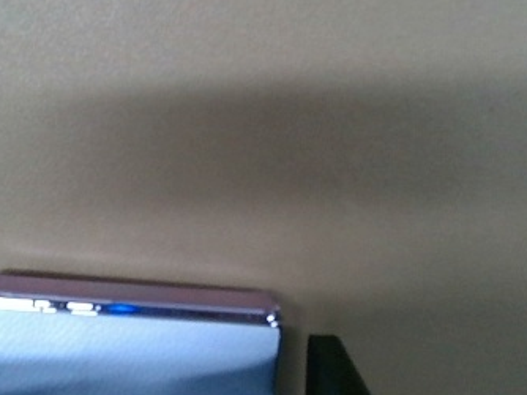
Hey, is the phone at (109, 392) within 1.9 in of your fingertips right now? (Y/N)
Y.
